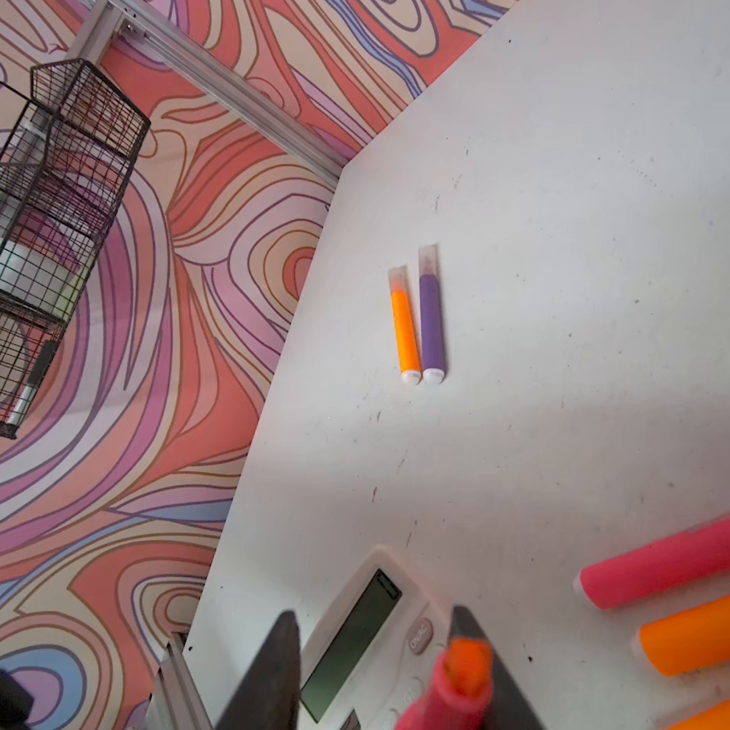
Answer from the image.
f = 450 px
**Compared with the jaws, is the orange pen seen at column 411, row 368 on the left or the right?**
right

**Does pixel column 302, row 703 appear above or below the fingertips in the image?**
Below.

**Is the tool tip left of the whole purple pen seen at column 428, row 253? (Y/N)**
Y.

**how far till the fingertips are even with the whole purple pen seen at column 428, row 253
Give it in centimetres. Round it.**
34

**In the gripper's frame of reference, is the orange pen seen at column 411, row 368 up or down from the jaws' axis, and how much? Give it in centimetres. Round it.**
down by 6

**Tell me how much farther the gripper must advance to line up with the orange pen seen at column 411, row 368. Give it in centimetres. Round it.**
25

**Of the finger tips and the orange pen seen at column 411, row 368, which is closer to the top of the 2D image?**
The orange pen seen at column 411, row 368.

